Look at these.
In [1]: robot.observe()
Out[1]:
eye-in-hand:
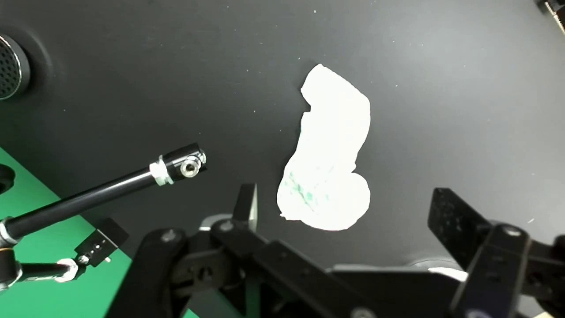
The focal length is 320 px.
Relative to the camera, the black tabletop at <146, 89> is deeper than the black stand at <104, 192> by 14.2cm.
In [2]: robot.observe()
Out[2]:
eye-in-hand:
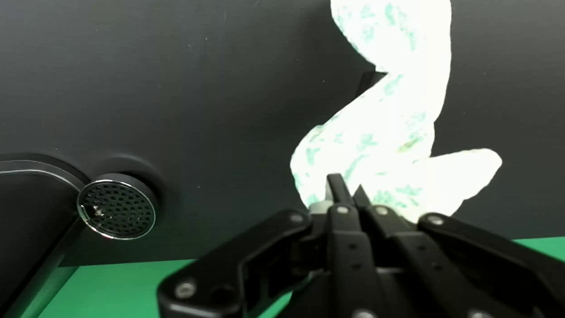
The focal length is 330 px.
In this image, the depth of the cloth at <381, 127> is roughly 16.3cm.
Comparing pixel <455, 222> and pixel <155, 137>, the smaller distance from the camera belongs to pixel <455, 222>.
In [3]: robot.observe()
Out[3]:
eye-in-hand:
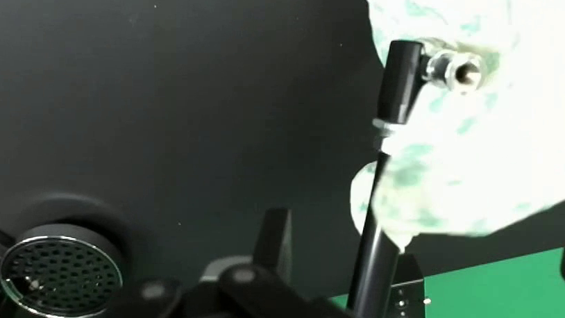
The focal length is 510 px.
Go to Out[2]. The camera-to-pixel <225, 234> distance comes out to 46.1cm.
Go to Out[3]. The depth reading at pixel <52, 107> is 38.1cm.
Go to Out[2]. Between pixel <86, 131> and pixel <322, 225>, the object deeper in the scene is pixel <86, 131>.
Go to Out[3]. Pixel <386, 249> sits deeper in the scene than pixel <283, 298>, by 13.4cm.
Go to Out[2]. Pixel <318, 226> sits 12.6cm from the camera.
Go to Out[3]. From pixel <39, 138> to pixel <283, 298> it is 34.0cm.
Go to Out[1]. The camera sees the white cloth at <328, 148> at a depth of 46.6cm.
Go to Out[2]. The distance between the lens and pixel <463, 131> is 39.2cm.
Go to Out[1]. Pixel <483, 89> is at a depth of 42.9cm.
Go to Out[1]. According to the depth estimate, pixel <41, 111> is 48.0cm from the camera.
